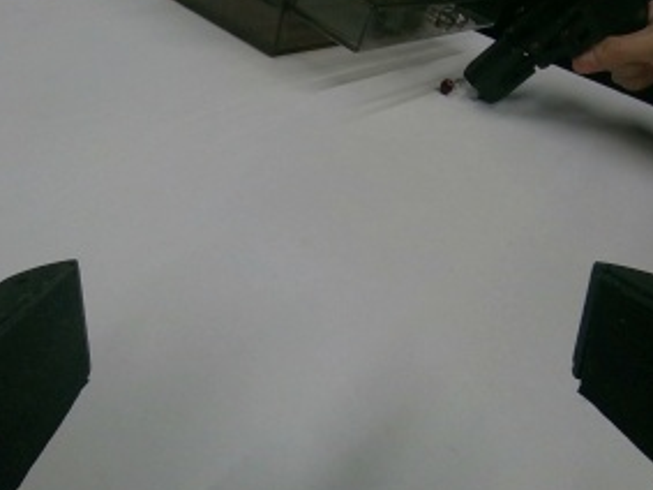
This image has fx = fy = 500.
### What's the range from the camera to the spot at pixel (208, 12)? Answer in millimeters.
385 millimeters

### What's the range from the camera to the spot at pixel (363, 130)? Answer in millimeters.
320 millimeters

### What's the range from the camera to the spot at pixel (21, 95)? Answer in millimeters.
248 millimeters

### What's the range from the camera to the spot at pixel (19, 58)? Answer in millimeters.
273 millimeters

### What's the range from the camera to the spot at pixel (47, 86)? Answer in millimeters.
261 millimeters

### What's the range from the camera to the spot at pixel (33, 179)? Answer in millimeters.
206 millimeters

